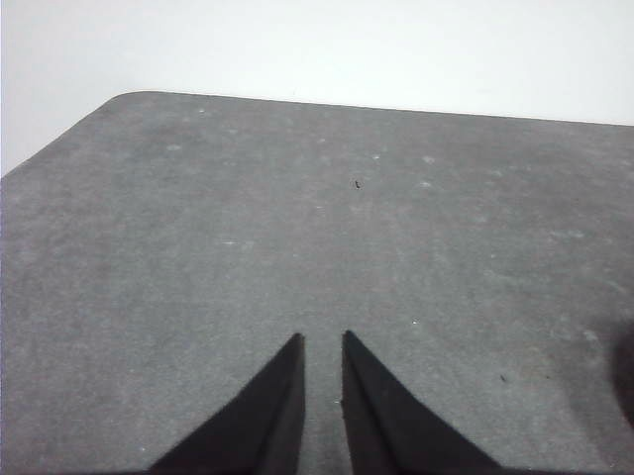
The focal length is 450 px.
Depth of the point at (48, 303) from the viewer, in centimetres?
The depth is 29.6 centimetres.
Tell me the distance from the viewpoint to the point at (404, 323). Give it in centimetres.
30.5 centimetres or so.
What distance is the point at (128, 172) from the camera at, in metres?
It's about 0.461 metres away.
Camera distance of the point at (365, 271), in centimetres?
35.0 centimetres.
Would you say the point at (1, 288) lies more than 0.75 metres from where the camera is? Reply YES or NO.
NO
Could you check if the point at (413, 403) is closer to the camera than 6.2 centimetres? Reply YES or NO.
NO
